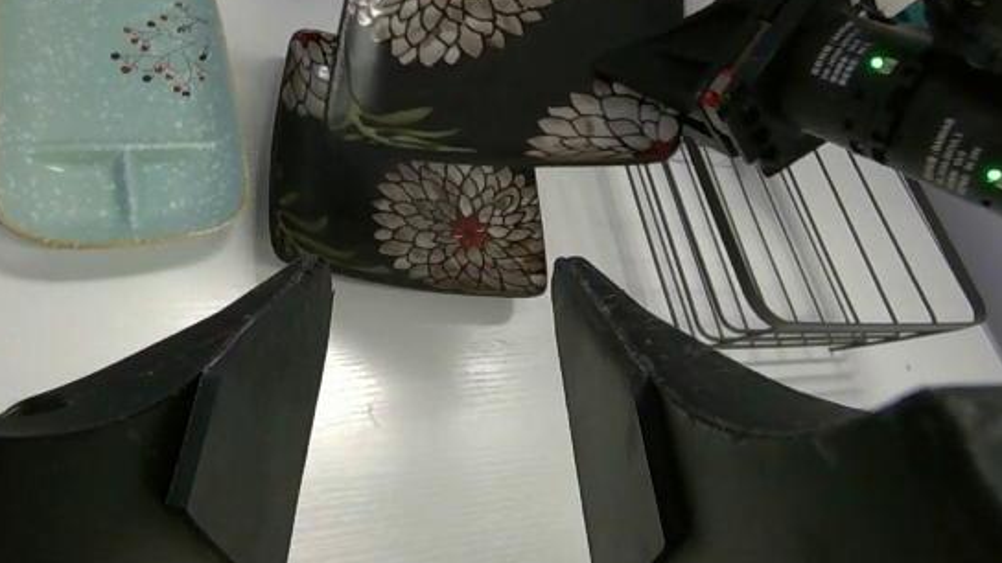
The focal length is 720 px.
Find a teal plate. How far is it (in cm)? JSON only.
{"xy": [116, 135], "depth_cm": 42.5}
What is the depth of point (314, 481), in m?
0.382
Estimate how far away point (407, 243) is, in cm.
47.3
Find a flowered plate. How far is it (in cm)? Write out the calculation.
Location: (395, 218)
Opposite edges: (273, 143), (535, 190)
Span in pixels = sqrt((535 - 273)**2 + (190 - 143)**2) = 266 px
Physical span ~ 19.1 cm
Depth = focal length * physical span / span in pixels = 720 * 19.1 / 266 = 51.7 cm
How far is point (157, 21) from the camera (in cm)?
47.7
